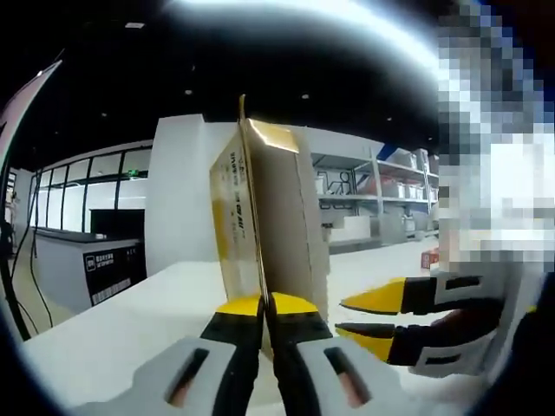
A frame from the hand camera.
How far from the camera would you say the surface at (183, 167) is in cm? Roughly is fine. Digits only. -> 224
Determine whether the surface at (423, 257) or the surface at (187, 200) is closer to the camera. -> surface at (423, 257)
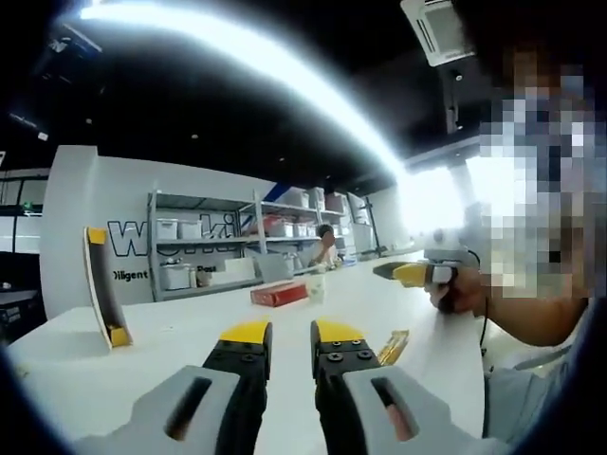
How far from the camera would you say the surface at (397, 147) is in cm? Roughly is fine. Digits only. -> 348
Determine whether the surface at (287, 349) or the surface at (165, 319) is closer to the camera. -> surface at (287, 349)
